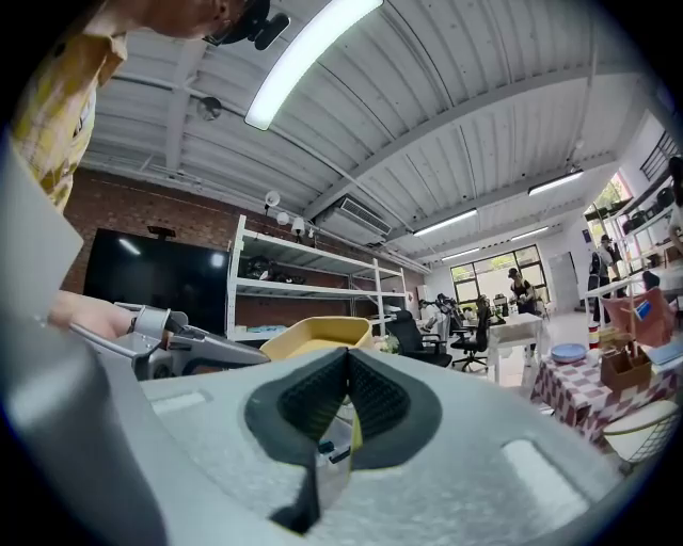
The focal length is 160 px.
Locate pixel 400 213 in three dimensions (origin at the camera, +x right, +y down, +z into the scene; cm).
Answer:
(116.3, -113.3, 313.0)

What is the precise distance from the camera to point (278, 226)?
94.08 inches

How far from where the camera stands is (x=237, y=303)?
1.694 m

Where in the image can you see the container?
(315, 335)

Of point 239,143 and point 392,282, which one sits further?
point 392,282

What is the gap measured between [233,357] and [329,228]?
2860 millimetres

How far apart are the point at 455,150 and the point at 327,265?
2471mm

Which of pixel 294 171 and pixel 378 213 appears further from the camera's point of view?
pixel 378 213

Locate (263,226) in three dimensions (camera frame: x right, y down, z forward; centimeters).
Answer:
(-119.3, -61.9, 218.2)

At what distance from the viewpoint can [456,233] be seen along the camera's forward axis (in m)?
4.060

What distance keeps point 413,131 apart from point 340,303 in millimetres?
2783

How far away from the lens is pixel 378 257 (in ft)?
14.242

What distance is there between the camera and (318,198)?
249.7 centimetres

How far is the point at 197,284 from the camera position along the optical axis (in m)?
1.138

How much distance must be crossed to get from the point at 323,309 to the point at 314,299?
0.839 ft

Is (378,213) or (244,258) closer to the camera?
(244,258)

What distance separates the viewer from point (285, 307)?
213.4 centimetres

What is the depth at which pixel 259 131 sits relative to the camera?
134.7cm
